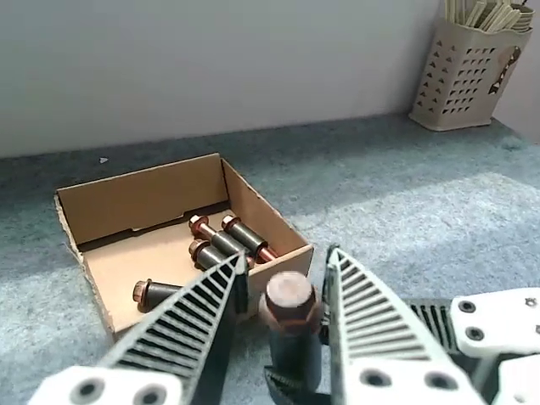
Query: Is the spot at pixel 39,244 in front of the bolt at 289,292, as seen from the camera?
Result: Nope.
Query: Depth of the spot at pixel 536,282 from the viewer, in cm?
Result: 36.5 cm.
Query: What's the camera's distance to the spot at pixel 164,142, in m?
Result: The spot at pixel 164,142 sits about 0.498 m away.
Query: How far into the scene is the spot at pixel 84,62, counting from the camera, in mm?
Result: Approximately 413 mm.
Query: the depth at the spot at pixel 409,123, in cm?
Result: The depth is 63.8 cm.
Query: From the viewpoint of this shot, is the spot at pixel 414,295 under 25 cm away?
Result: Nope.
